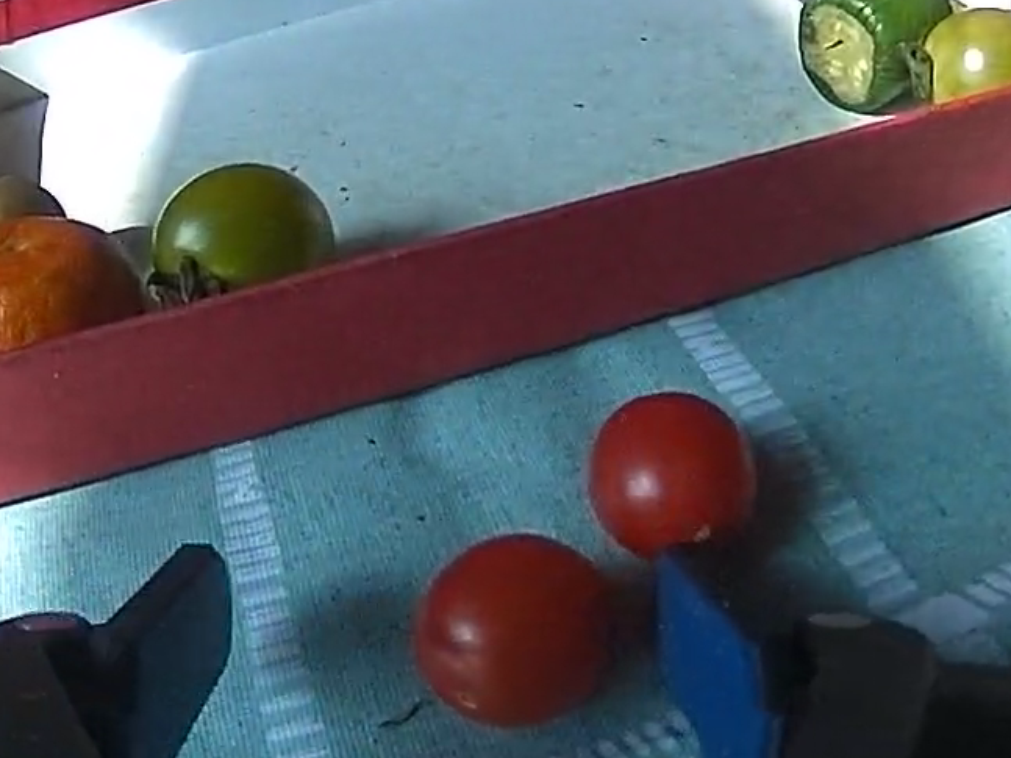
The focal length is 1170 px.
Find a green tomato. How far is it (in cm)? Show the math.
Position in the image: (242, 227)
Endpoints: (149, 247), (321, 206)
Apparent size = √((321 − 149)² + (247 − 206)²) = 177 px
Physical size ≈ 3.4 cm
Distance = focal length × physical size / apparent size = 1170 × 3.4 / 177 = 22.5 cm
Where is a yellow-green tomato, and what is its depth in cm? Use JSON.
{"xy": [993, 50], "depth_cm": 23.3}
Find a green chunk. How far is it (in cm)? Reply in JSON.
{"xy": [868, 32], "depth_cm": 25.6}
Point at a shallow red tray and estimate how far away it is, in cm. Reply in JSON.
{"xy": [539, 297], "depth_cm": 20.6}
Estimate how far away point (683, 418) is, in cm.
16.6
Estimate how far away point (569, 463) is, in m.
0.195
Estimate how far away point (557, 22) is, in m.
0.330
